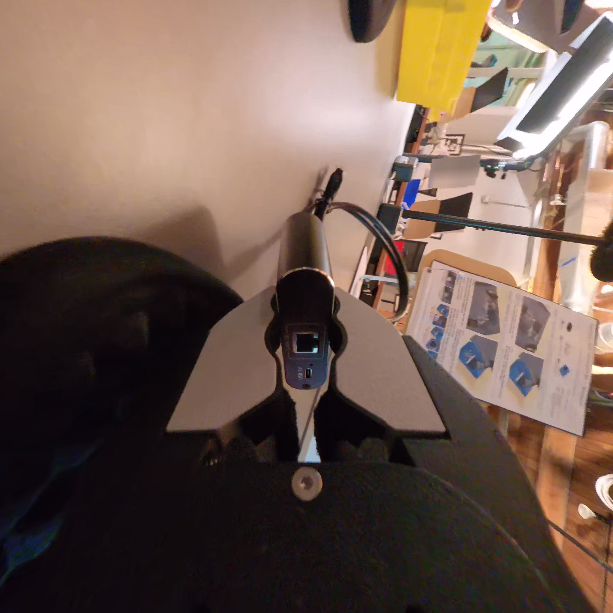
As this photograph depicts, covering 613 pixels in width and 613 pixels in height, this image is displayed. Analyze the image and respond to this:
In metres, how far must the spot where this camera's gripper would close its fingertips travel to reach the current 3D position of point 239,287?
0.042

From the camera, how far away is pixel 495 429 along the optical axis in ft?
0.210

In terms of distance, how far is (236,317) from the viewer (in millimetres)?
102

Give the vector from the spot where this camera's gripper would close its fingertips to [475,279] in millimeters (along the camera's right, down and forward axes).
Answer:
(410, -56, 480)

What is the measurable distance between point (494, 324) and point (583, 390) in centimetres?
25.8

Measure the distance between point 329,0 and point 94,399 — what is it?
25.1 centimetres

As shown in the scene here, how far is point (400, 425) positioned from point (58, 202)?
10.4 centimetres

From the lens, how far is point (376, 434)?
0.065 m

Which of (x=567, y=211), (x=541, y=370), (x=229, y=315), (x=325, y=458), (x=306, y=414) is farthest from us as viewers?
(x=567, y=211)

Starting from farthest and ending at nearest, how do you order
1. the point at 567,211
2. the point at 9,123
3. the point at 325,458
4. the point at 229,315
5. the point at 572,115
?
1. the point at 567,211
2. the point at 572,115
3. the point at 325,458
4. the point at 229,315
5. the point at 9,123

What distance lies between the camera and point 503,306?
2.013 ft

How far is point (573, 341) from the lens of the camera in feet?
2.026

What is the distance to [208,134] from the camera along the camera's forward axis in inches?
4.09

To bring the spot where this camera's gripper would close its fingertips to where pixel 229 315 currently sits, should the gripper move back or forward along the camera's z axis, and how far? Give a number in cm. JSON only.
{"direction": "back", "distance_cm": 4.1}

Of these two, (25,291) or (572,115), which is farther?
(572,115)

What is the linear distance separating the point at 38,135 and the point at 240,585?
0.099 m

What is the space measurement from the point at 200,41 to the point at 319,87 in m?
0.123

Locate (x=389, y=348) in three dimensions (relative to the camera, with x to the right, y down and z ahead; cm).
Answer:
(2.8, 1.4, 8.8)

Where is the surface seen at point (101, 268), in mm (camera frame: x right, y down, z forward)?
(-55, -10, 68)

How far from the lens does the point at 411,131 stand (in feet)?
7.484

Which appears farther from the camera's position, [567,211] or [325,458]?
[567,211]

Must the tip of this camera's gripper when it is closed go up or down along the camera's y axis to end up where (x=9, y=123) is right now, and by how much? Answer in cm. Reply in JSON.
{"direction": "up", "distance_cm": 3.1}

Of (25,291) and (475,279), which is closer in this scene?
(25,291)

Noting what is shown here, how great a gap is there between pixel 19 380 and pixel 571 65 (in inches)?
42.85

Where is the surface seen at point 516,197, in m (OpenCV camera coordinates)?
(3.989, -2.075, 4.879)

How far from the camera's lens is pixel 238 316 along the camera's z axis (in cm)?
10.3

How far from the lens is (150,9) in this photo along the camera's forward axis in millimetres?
73
